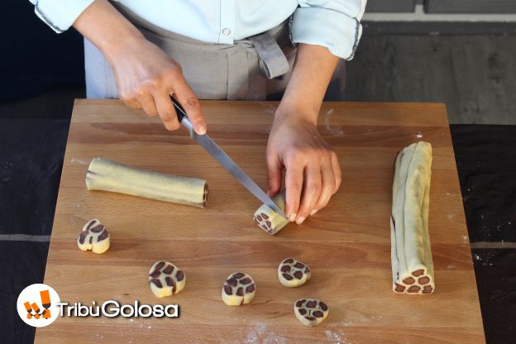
Edge to edge, how wide is the giraffe-pattern cookie seen at x=165, y=279?
0.04 m
The dough log seen at x=412, y=221 — how wide is it in reality?
0.05 m
In this picture, how far from the camera is the giraffe-pattern cookie seen at x=165, y=279?
1.28 m
How far back from the lens is the shirt cuff seen at x=327, y=30?
1.44 m
Can you measure the shirt cuff seen at x=327, y=30 to the gray apron seen at x=213, y=64?
0.17 m
